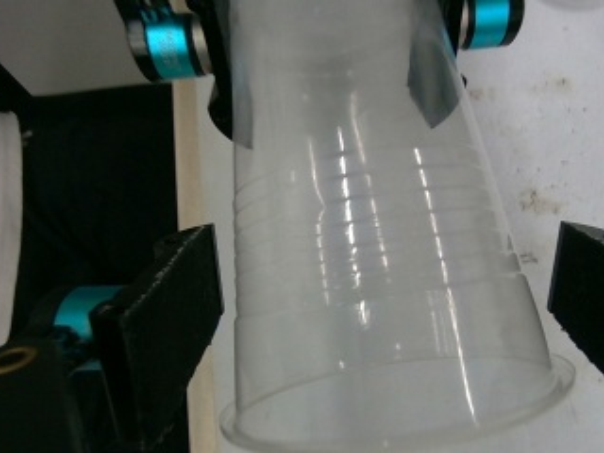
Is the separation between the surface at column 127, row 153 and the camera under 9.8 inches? No
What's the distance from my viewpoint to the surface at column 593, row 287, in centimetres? Depth: 8.1 centimetres.
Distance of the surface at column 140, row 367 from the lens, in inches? About 2.7 inches.
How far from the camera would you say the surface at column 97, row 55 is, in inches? 38.5 inches, roughly.
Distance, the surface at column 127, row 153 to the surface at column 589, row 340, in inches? Looks like 14.1 inches.
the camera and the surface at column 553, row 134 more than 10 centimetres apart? Yes
